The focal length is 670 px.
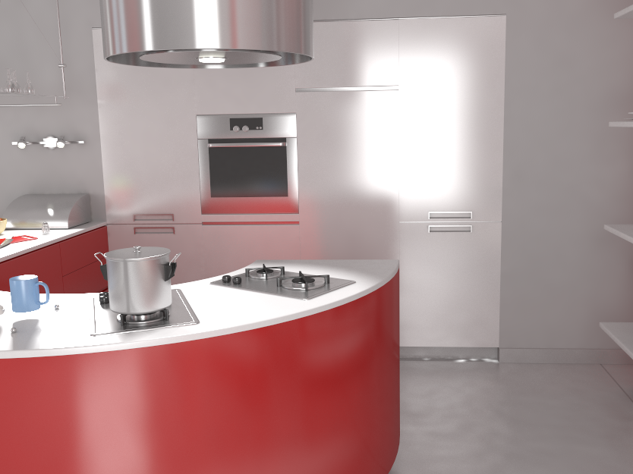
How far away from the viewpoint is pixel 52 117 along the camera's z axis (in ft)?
13.5

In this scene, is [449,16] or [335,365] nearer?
[335,365]

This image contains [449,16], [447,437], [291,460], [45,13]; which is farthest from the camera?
[45,13]

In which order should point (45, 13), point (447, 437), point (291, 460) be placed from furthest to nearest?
point (45, 13)
point (447, 437)
point (291, 460)

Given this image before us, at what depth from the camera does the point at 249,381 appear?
6.50ft

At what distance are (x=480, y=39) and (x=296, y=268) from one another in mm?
1928

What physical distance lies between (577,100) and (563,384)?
1593 millimetres

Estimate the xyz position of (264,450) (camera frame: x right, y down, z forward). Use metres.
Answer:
(-0.16, 0.64, 2.04)

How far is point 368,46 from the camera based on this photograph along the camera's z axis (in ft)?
12.6

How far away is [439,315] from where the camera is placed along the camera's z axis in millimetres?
4057

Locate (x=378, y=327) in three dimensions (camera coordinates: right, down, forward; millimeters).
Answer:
(224, 327, 2431)

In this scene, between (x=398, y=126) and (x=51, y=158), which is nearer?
(x=398, y=126)

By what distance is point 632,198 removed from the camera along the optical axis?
3814 mm

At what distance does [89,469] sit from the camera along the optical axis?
185 centimetres

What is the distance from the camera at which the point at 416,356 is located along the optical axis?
4.17 m

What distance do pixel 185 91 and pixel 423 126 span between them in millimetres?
1419

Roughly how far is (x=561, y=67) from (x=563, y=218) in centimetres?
86

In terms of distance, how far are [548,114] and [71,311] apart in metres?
2.82

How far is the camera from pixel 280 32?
1.90 meters

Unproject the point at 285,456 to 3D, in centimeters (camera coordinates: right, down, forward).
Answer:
(-10, 68, 209)

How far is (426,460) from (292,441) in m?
1.03

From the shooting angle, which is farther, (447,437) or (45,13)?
(45,13)

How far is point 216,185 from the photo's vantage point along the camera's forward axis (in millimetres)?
4081
